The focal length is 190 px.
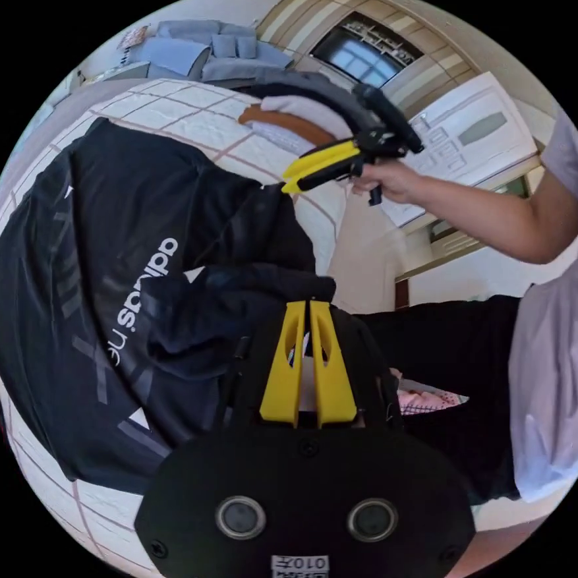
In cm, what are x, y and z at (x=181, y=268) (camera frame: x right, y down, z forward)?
(-15.6, -3.2, 24.6)

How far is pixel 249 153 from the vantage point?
0.40 metres

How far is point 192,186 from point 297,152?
0.34 m

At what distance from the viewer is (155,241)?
0.24 meters

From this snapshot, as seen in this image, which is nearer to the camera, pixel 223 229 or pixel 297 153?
pixel 223 229

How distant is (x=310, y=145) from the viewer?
45.5 centimetres

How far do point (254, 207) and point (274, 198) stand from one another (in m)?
0.04

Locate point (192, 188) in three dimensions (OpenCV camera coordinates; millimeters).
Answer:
(-175, -184, 286)

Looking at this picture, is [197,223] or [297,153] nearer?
[197,223]

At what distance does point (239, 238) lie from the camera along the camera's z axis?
280mm

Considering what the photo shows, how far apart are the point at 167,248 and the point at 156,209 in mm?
81

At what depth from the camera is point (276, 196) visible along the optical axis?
321mm

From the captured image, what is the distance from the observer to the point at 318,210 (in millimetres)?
429

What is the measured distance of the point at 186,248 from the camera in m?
0.25

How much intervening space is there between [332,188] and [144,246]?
0.48 metres

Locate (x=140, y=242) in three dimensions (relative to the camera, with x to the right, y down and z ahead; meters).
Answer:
(-0.228, -0.075, 0.230)

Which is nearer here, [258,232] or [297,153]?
[258,232]

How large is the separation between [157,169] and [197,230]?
18.3 centimetres

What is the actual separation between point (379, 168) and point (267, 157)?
1.057ft

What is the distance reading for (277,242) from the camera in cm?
31.2
